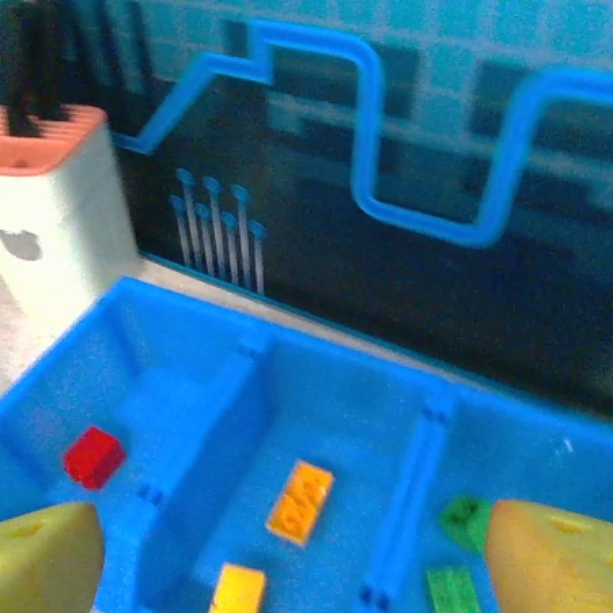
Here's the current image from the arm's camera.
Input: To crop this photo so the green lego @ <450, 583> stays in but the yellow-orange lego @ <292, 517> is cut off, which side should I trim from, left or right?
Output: left
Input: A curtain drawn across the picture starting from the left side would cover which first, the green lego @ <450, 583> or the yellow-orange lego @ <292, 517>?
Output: the yellow-orange lego
